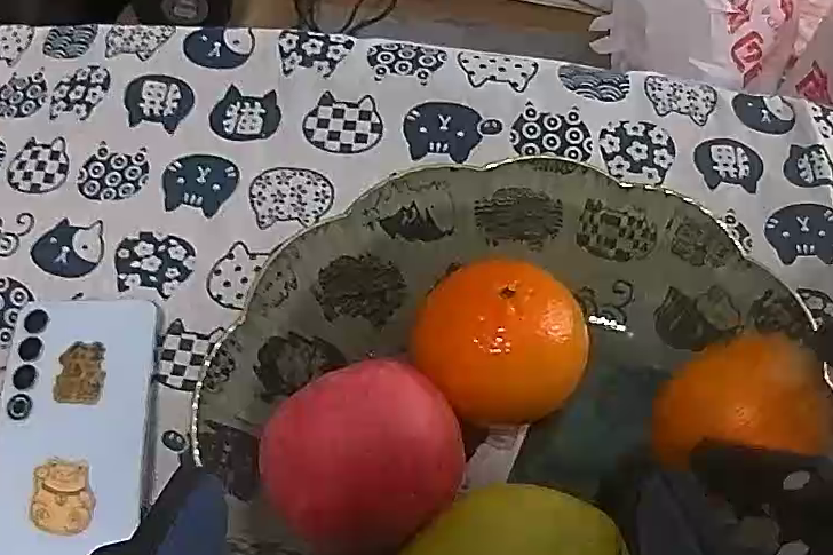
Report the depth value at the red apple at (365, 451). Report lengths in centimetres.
Roughly 22.0 cm.
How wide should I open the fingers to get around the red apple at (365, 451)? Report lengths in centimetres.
Roughly 6.7 cm.
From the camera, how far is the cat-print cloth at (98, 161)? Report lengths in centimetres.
Roughly 34.3 cm.
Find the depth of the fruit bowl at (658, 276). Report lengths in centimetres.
Roughly 32.2 cm.
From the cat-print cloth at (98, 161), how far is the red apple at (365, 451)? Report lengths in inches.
Roughly 9.2 in.
